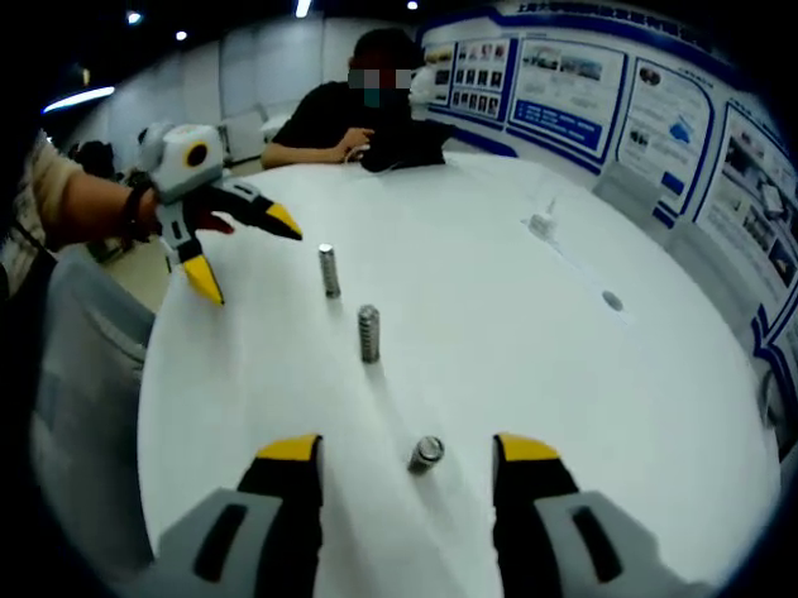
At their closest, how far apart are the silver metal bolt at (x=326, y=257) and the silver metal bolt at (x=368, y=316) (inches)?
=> around 3.0 inches
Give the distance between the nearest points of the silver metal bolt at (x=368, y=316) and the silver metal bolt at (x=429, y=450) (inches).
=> around 3.3 inches
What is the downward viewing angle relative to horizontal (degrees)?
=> around 44°
